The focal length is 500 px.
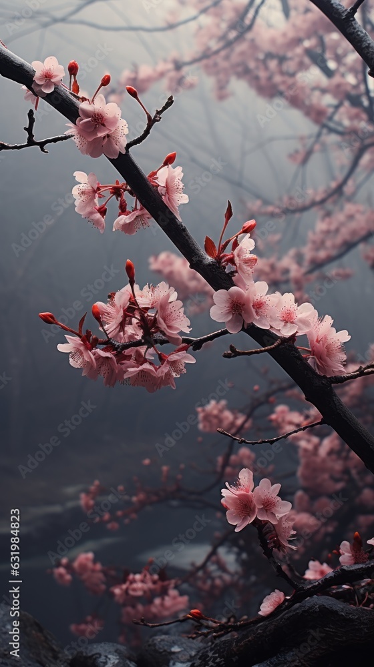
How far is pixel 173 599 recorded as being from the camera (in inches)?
73.1

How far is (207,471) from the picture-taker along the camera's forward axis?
2105 mm

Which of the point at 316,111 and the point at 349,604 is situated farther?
the point at 316,111

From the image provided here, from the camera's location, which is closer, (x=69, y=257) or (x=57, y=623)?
(x=57, y=623)

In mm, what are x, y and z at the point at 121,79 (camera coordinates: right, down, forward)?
(-327, -1276, 2506)

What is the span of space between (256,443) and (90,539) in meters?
1.89

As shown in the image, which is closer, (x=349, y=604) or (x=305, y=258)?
(x=349, y=604)

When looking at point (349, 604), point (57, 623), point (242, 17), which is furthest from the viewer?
point (242, 17)

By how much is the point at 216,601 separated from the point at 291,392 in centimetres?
98

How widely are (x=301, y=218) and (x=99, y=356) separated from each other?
8.20 feet

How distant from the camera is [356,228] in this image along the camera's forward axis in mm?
2379

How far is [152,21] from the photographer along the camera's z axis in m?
2.55

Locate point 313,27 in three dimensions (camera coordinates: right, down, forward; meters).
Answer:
(0.60, -1.46, 2.38)

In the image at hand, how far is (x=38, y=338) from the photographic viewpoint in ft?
7.54

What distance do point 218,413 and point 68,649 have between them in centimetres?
105

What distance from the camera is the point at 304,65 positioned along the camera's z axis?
2.46m

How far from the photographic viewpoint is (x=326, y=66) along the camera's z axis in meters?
2.46

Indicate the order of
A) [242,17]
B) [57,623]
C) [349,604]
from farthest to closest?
[242,17] > [57,623] > [349,604]

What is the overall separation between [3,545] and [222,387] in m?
1.19

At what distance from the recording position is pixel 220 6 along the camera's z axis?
2441 mm

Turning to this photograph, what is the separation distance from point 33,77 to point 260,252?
2.29 metres

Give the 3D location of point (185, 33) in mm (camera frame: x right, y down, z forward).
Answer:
(-5, -1552, 2580)

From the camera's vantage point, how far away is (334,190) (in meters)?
2.28
